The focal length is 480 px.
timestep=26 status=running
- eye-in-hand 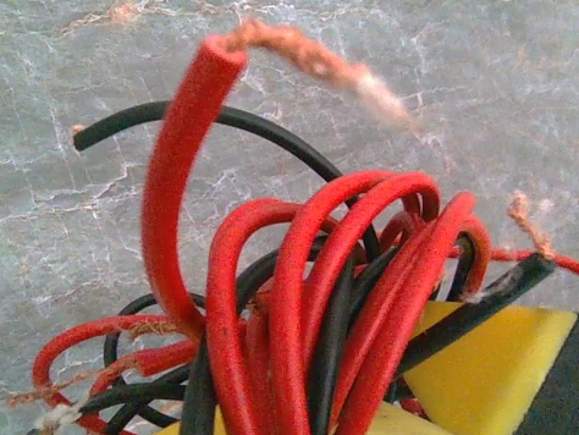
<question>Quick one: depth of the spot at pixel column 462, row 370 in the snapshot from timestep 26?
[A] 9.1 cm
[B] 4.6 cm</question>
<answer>[A] 9.1 cm</answer>
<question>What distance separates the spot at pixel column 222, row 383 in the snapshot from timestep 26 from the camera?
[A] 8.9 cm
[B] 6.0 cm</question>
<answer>[B] 6.0 cm</answer>
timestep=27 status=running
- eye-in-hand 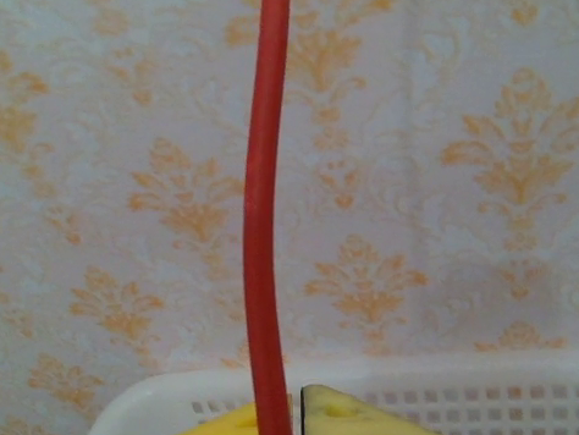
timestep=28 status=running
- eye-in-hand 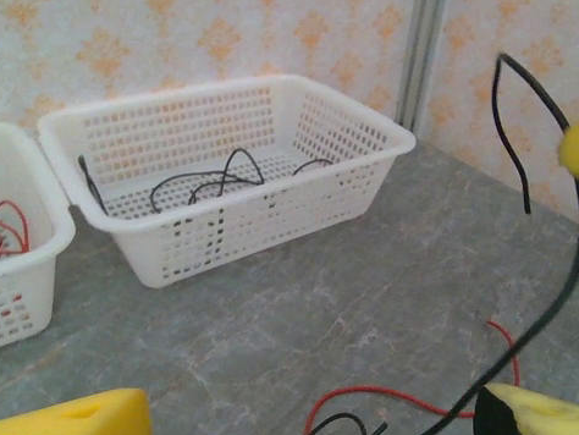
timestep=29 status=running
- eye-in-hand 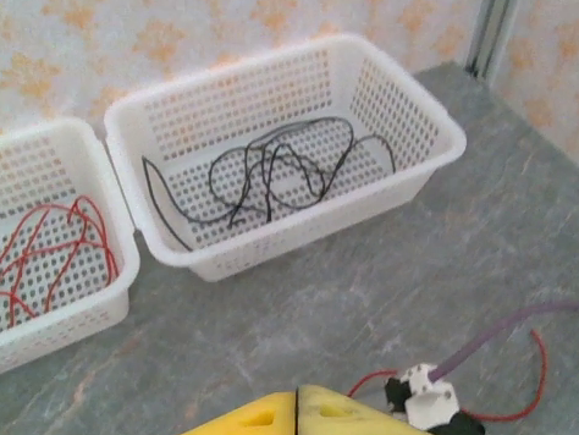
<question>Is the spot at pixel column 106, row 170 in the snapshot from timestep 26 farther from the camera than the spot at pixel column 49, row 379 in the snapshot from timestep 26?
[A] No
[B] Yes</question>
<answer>[B] Yes</answer>
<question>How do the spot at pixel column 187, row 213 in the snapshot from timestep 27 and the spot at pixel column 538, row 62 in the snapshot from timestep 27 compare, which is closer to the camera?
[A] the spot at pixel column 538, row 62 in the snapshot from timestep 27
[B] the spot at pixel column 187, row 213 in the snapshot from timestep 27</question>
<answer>[A] the spot at pixel column 538, row 62 in the snapshot from timestep 27</answer>
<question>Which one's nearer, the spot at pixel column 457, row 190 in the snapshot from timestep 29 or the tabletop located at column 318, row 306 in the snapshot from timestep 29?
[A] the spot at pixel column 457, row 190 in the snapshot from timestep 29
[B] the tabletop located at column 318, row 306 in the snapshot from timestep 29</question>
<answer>[B] the tabletop located at column 318, row 306 in the snapshot from timestep 29</answer>
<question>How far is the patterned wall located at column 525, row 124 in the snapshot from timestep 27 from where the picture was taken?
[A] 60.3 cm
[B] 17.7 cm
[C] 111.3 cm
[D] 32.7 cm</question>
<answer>[B] 17.7 cm</answer>
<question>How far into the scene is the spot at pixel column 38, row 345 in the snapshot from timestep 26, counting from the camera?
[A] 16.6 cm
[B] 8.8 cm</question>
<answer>[A] 16.6 cm</answer>
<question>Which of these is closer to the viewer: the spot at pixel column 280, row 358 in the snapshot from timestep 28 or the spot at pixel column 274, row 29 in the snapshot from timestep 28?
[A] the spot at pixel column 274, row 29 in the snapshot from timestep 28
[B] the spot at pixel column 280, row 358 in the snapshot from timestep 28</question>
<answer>[B] the spot at pixel column 280, row 358 in the snapshot from timestep 28</answer>
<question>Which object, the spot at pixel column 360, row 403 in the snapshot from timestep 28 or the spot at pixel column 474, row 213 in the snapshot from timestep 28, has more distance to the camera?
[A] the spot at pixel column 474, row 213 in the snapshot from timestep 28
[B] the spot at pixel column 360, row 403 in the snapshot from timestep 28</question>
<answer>[A] the spot at pixel column 474, row 213 in the snapshot from timestep 28</answer>
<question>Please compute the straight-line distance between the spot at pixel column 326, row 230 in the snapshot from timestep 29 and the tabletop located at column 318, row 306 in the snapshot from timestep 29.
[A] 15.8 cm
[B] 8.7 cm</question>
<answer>[B] 8.7 cm</answer>
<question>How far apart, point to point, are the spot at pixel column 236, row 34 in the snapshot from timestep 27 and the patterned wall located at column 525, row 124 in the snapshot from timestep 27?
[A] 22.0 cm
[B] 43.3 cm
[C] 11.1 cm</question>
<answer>[C] 11.1 cm</answer>
